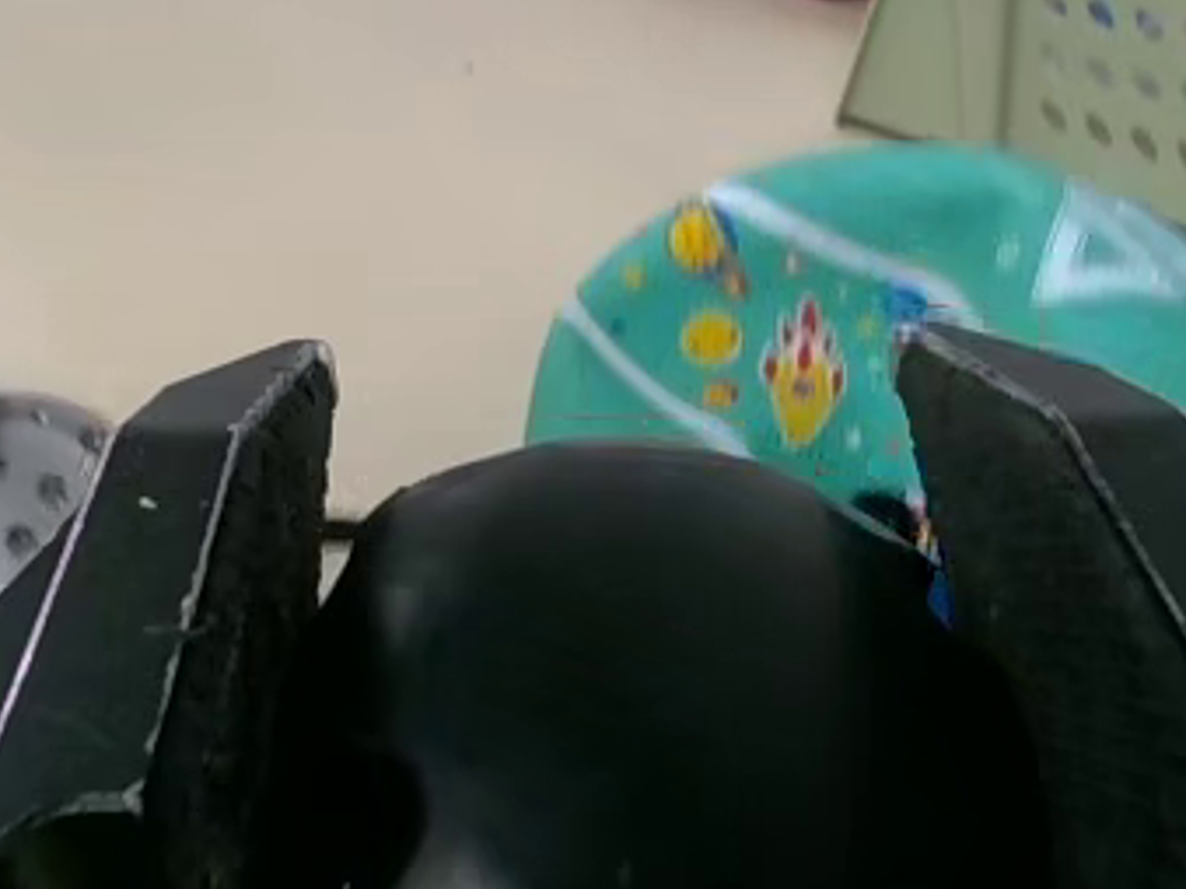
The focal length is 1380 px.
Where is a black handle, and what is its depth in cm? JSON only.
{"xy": [634, 817], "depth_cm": 6.9}
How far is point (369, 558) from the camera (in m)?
0.085
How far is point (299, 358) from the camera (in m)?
0.093
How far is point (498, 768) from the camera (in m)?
0.071
